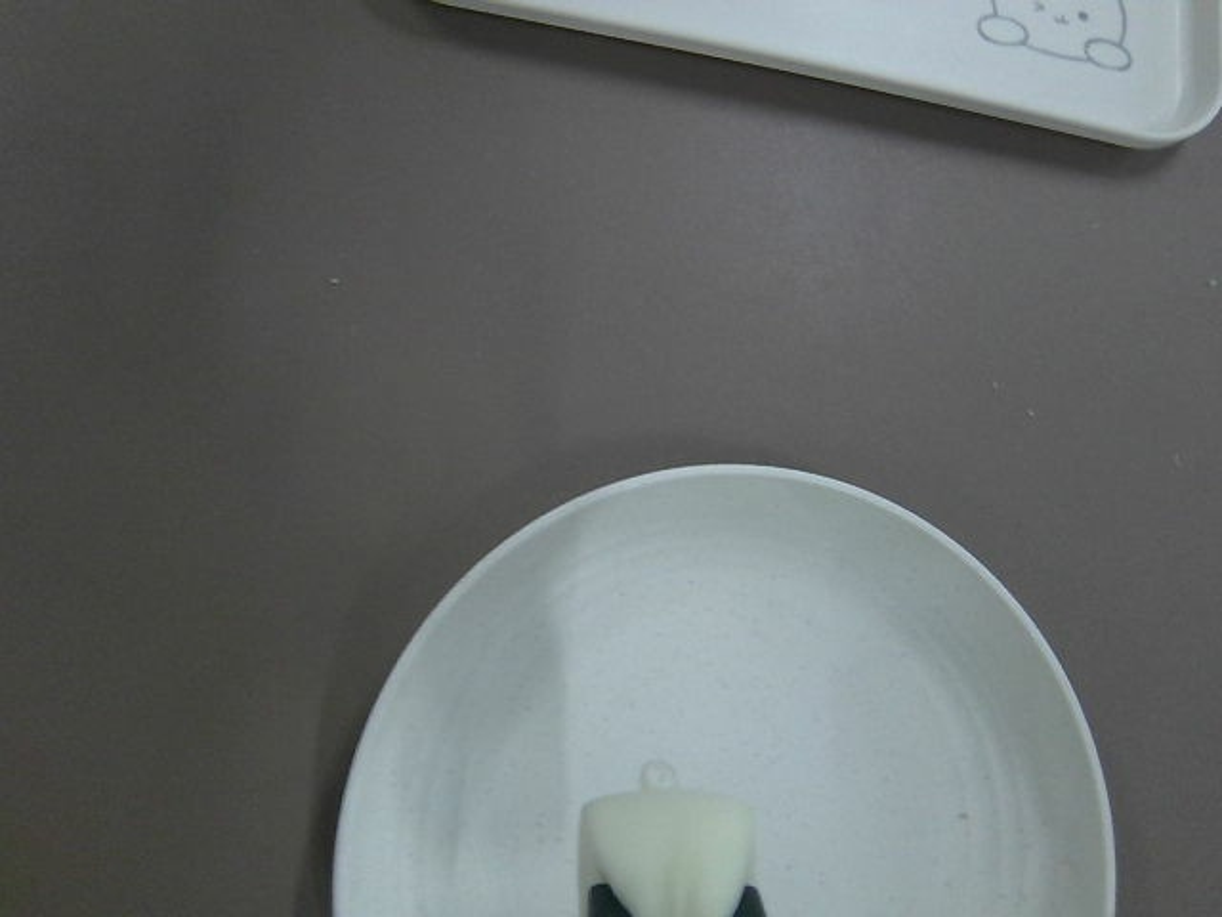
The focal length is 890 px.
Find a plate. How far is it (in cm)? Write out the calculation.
Position in the image: (858, 648)
Endpoints: (382, 690), (1072, 690)
Span in the image = 1072 - 382 = 690 px
Physical span ≈ 18.1 cm
Depth = focal length · physical span / span in the image = 890 · 18.1 / 690 = 23.3 cm
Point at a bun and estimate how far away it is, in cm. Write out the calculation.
Position in the image: (667, 856)
Endpoints: (579, 840), (753, 840)
Span in the image = 753 - 579 = 174 px
Physical span ≈ 2.8 cm
Depth = focal length · physical span / span in the image = 890 · 2.8 / 174 = 14.3 cm
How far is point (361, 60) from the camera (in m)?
0.281
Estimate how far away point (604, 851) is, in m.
0.137
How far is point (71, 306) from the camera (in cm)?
25.3
